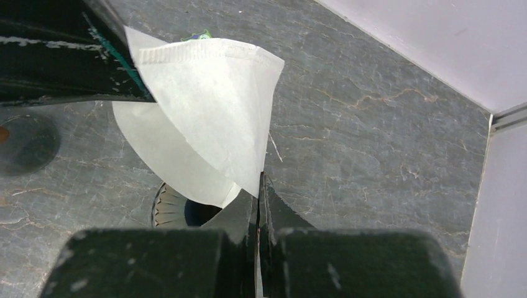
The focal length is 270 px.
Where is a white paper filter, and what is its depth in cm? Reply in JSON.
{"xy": [196, 133], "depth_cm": 11.9}
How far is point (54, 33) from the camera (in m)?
0.087
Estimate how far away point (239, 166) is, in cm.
12.4
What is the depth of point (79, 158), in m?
0.355
